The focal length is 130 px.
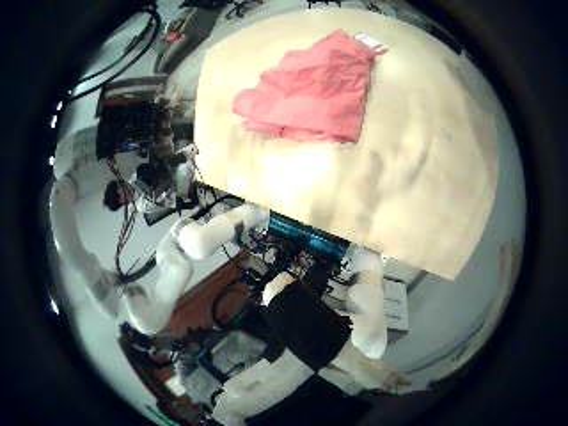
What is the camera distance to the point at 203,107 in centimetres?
47.8

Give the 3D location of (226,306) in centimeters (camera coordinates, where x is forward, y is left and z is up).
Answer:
(132.2, 64.0, -116.4)

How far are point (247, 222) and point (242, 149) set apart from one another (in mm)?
263

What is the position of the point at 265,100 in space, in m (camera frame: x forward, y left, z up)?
(0.293, 0.038, 0.292)

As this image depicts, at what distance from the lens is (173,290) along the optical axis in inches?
9.67

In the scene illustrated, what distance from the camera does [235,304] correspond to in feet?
4.53

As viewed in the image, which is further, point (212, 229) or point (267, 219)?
point (267, 219)

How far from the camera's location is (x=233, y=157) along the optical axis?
480mm

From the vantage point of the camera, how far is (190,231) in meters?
0.33

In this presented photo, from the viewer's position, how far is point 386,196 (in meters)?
0.27

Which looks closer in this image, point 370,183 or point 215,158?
point 370,183

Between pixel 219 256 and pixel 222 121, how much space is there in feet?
5.67

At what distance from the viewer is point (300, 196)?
39.3 centimetres

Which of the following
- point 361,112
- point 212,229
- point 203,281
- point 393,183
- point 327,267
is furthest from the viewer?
point 203,281

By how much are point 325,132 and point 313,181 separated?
0.14m

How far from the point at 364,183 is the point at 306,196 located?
0.16 meters

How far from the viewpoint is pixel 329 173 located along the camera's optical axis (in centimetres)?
32.6

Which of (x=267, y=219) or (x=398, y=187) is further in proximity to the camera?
(x=267, y=219)

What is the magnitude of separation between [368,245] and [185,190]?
1542 millimetres

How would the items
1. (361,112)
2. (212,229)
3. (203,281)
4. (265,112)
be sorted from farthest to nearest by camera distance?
(203,281), (212,229), (265,112), (361,112)

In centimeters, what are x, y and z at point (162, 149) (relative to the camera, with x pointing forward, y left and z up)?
(19.6, 23.3, 11.8)

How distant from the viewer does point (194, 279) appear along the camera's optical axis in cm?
129.1

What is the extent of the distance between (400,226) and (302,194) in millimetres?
283
